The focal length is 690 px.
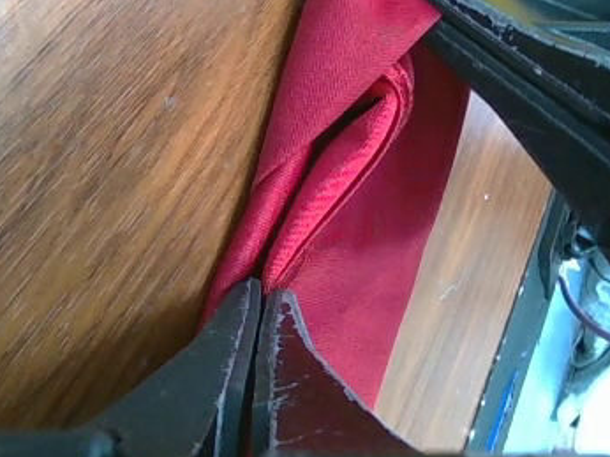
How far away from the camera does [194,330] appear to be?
0.472 ft

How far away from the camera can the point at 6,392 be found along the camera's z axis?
0.104m

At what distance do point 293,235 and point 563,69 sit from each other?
0.230 feet

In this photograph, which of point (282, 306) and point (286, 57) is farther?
point (286, 57)

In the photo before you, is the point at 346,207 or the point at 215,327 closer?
the point at 215,327

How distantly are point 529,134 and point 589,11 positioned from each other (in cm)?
4.7

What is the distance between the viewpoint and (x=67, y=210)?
0.106 meters

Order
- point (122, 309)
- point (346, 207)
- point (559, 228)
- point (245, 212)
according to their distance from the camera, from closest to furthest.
point (122, 309), point (245, 212), point (346, 207), point (559, 228)

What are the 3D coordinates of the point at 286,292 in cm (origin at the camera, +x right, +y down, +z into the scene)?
(-0.4, 1.3, 13.9)

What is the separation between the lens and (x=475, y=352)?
0.411 meters

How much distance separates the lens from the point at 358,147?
15.2 centimetres

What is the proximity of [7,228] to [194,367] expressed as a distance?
33 mm

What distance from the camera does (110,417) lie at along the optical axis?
80 mm

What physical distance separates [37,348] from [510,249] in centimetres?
37.4

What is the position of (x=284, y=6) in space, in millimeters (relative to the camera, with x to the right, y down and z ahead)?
(-4, -48, 147)

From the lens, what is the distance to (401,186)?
0.188m

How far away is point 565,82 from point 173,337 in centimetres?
10.1

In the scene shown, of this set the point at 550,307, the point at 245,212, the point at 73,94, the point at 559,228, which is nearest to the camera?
the point at 73,94

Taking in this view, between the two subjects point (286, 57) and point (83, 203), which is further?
point (286, 57)

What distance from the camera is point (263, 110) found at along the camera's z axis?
14.9 cm

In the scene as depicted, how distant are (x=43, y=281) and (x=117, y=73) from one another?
3.4 cm

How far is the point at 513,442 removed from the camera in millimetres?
604

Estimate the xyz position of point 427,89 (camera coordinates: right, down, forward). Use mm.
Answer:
(33, -38, 185)
